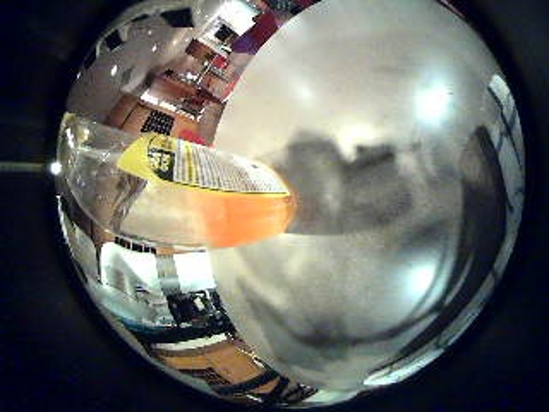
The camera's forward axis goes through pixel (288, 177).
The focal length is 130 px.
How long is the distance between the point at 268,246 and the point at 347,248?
0.067m

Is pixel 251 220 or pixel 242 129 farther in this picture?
pixel 242 129

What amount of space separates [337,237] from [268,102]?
0.531 feet

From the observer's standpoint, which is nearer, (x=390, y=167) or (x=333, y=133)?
(x=390, y=167)

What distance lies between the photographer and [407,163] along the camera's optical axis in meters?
0.057

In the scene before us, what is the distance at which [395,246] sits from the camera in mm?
52

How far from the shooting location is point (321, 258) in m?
0.075

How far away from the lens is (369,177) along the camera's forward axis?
0.070 meters

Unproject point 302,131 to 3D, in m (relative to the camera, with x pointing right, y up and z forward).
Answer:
(0.011, 0.035, 0.107)

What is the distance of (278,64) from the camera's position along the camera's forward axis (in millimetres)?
164

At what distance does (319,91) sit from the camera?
10.5 cm

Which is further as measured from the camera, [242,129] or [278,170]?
[242,129]

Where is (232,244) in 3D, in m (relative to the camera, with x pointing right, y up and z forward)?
(-0.030, -0.038, 0.059)

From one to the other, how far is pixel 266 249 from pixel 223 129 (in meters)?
0.218

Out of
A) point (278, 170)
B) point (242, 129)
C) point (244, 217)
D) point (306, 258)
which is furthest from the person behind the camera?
point (242, 129)

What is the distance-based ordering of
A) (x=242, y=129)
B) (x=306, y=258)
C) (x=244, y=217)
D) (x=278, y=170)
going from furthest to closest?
(x=242, y=129) → (x=278, y=170) → (x=306, y=258) → (x=244, y=217)

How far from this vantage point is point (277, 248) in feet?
0.320

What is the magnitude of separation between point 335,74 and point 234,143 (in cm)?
15.8

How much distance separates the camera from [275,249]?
3.87 inches

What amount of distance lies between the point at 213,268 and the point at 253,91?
0.961 feet

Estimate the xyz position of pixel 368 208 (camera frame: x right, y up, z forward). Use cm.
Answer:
(4.6, -2.1, 6.7)

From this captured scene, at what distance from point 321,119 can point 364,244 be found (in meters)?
0.094

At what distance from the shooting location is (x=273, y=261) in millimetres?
97
